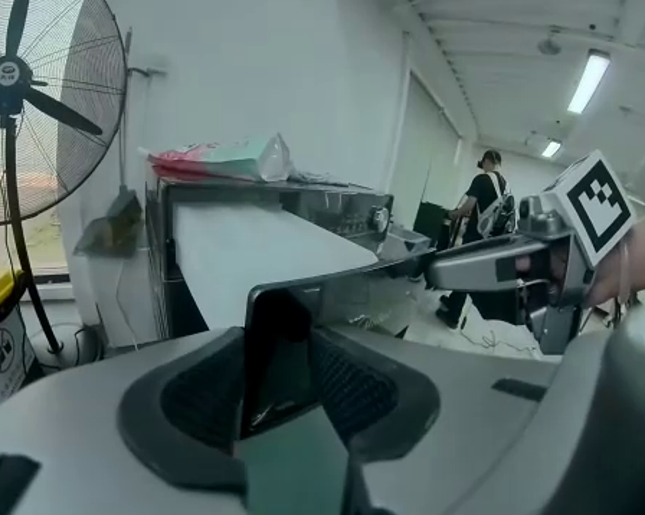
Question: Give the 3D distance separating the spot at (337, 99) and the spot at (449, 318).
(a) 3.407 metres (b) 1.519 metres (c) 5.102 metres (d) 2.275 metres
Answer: (d) 2.275 metres

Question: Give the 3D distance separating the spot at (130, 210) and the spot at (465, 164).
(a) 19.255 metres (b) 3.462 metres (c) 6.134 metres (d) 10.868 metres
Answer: (c) 6.134 metres

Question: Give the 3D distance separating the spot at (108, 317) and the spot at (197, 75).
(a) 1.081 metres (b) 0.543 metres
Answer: (a) 1.081 metres

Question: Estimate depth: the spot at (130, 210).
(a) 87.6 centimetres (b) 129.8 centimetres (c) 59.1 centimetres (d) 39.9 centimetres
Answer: (c) 59.1 centimetres

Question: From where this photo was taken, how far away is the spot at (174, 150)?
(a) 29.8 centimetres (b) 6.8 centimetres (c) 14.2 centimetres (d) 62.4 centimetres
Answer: (a) 29.8 centimetres

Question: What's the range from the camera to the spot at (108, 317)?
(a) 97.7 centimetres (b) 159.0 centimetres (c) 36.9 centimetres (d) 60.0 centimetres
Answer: (d) 60.0 centimetres

